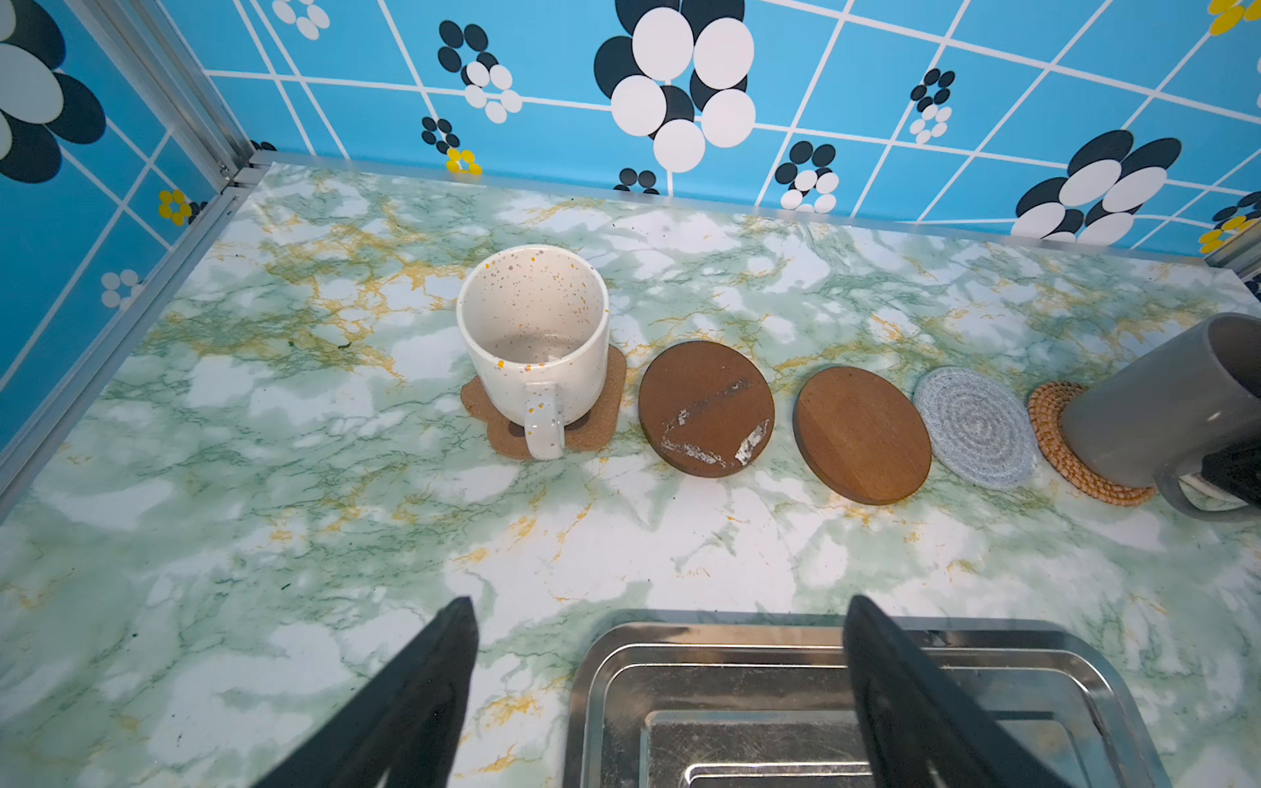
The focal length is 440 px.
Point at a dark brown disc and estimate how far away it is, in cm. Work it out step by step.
Location: (707, 406)
Edge pixels: (638, 409), (774, 409)
Size in the image = 774 - 638 = 136 px
Physical size ≈ 10.8 cm
Distance from the camera = focal length * physical size / size in the image = 440 * 10.8 / 136 = 34.9 cm
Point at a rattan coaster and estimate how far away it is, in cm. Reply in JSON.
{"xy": [1053, 395], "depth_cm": 40.2}
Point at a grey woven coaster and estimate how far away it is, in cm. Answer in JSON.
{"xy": [974, 414], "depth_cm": 37.9}
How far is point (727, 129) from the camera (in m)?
0.464
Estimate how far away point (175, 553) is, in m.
0.268
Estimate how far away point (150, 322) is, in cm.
34.7
